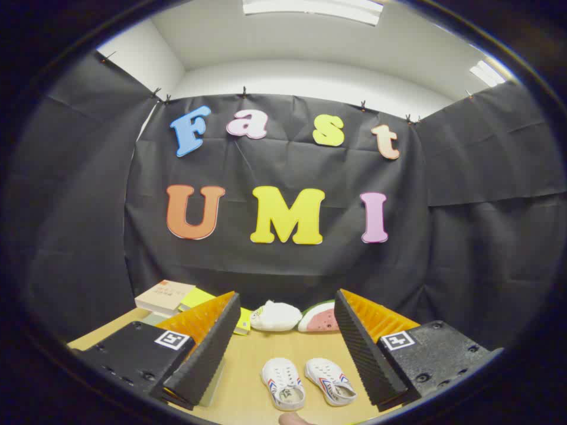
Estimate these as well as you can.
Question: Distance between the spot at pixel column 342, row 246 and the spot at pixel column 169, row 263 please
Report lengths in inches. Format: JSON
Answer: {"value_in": 33.9}

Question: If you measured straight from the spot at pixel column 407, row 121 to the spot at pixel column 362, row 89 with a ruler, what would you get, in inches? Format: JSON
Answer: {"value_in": 17.1}

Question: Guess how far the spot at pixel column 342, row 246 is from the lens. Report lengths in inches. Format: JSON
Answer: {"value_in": 34.2}

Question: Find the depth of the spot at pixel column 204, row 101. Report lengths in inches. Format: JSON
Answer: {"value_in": 35.8}

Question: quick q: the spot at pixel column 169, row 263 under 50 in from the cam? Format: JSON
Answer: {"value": true}

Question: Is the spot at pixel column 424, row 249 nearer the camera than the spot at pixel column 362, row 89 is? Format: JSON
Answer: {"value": true}

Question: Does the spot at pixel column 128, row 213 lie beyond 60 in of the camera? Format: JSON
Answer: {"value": false}

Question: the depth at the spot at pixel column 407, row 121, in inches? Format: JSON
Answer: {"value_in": 39.1}

